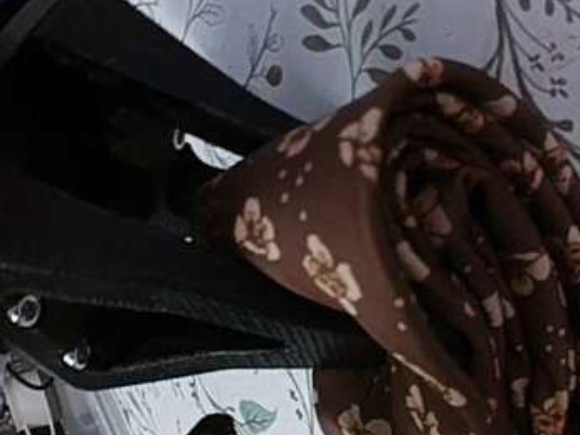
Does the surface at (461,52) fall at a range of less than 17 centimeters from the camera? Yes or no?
Yes.
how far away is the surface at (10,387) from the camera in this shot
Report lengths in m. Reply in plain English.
The distance between the lens and the surface at (10,387) is 0.830 meters.
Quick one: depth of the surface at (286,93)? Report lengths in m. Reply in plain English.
From the viewpoint of this photo, the surface at (286,93) is 0.148 meters away.
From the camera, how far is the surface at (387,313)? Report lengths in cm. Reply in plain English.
The surface at (387,313) is at a depth of 6.3 centimeters.
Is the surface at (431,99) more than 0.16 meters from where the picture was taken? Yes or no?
No.
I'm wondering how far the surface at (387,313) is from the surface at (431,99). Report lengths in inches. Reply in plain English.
A straight line from the surface at (431,99) to the surface at (387,313) would be 1.1 inches long.
